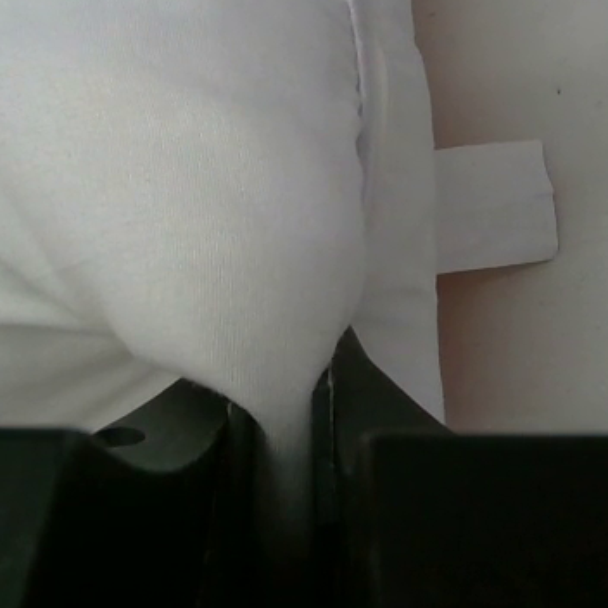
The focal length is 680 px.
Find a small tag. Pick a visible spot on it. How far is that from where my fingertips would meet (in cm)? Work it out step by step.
Where the fingertips would meet: pixel (299, 312), depth ≈ 14.9 cm
Small tag: pixel (493, 206), depth ≈ 25.0 cm
Ahead = object depth - fingertip depth = 25.0 - 14.9 = 10.1 cm
Right of the fingertips ≈ 6.8 cm
Down from the fingertips ≈ -2.8 cm
Distance = √(ahead² + right² + down²) = √(10.1² + 6.8² + (-2.8)²) = 12.5 cm
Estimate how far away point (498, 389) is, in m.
0.247
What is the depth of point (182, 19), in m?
0.138
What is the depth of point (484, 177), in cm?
25.2
